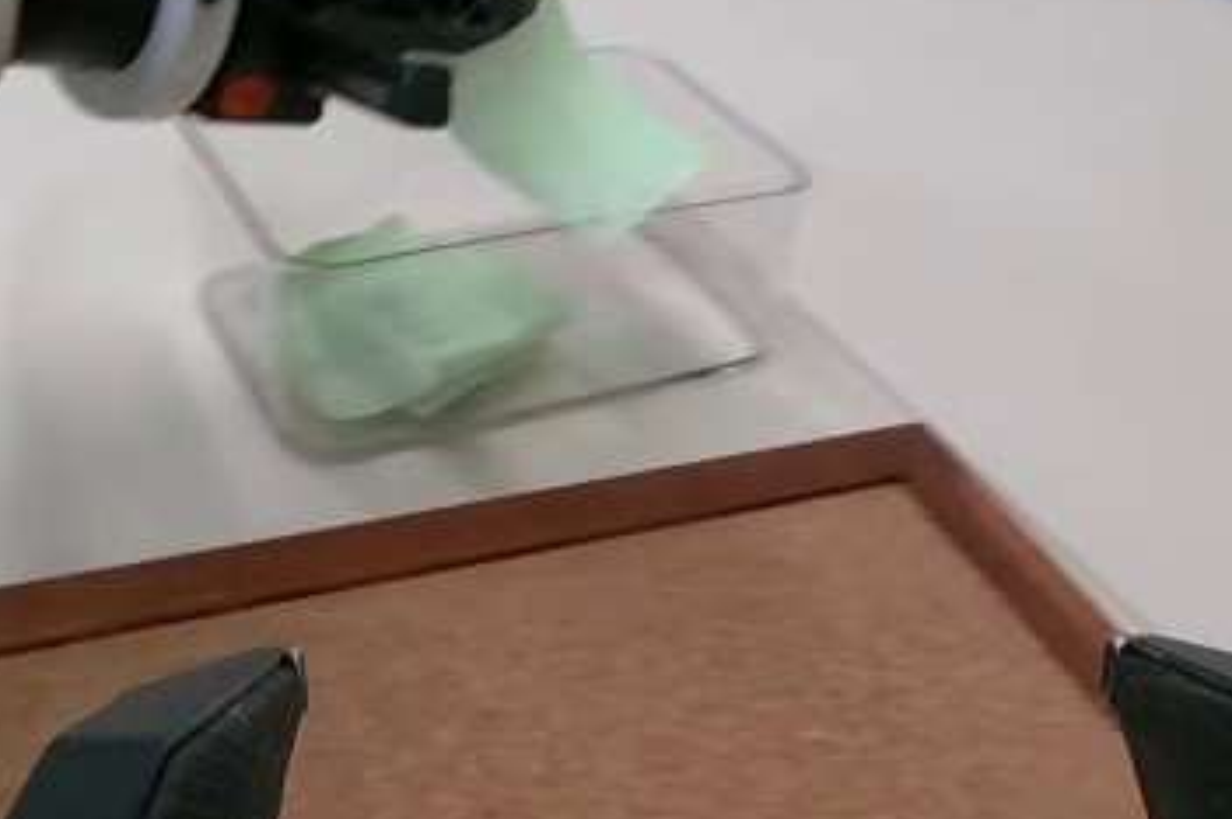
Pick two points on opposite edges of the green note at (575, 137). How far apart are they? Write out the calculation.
True size: about 5.3 cm
Edges: (500, 40), (640, 219)
Size in the image = sqrt((640 - 500)^2 + (219 - 40)^2) = 227 px
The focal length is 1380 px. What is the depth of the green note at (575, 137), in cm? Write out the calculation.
Distance from the camera = focal length * true size / size in the image = 1380 * 5.3 / 227 = 32.2 cm
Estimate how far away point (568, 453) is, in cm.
35.4
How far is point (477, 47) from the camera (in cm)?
31.4
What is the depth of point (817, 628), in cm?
29.4
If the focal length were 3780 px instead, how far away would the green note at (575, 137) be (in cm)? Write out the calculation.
Distance from the camera = focal length * true size / size in the image = 3780 * 5.3 / 227 = 88.3 cm
